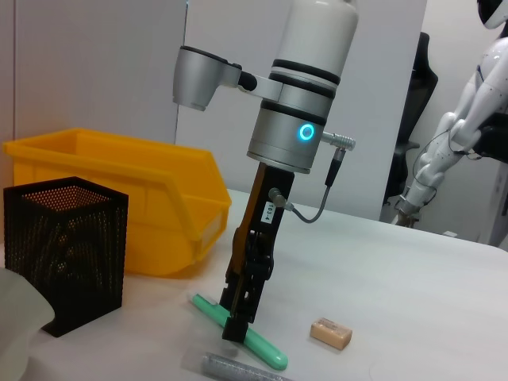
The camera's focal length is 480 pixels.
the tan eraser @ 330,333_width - 0.8in
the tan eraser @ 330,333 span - 1.4in
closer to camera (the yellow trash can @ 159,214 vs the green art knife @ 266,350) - The green art knife
